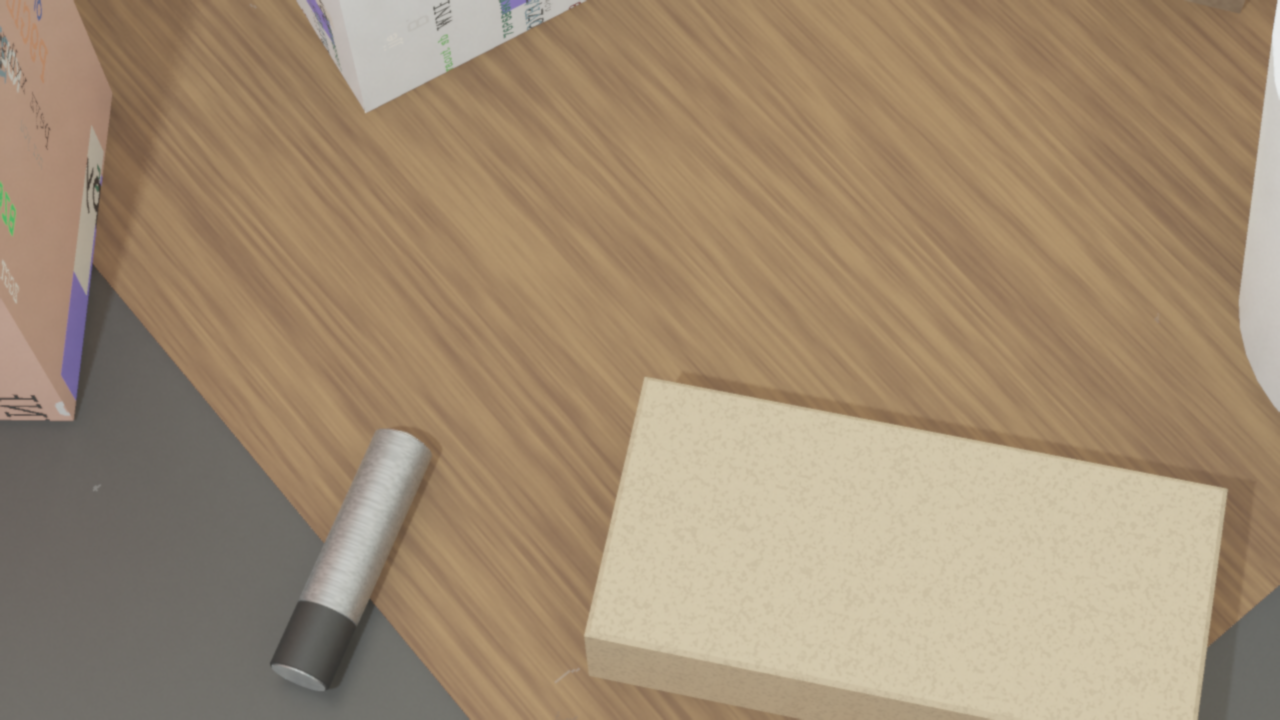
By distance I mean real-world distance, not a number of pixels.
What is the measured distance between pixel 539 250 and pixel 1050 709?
12.4 cm

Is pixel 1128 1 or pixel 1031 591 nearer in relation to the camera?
pixel 1031 591

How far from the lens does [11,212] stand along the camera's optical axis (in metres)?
0.391

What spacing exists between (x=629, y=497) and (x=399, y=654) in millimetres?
49

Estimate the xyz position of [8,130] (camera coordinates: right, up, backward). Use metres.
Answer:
(-0.098, 0.036, -0.389)

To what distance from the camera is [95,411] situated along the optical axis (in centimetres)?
43.4

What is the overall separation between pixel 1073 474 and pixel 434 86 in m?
0.139

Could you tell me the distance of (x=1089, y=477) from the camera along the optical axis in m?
0.400

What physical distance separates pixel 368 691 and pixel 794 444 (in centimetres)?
8.1

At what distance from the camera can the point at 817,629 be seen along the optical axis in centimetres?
39.1

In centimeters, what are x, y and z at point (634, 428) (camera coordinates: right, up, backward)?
(-0.1, -1.1, -40.5)

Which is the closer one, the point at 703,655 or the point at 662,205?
the point at 703,655

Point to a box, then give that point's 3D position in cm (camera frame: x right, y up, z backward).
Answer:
(896, 571), at (4.0, -3.3, -39.5)

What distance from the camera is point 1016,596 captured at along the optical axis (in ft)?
1.288

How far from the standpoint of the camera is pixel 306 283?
1.450 feet

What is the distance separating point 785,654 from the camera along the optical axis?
38.9 centimetres

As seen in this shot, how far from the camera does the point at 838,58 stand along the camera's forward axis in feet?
1.504

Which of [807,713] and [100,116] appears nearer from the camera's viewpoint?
[807,713]
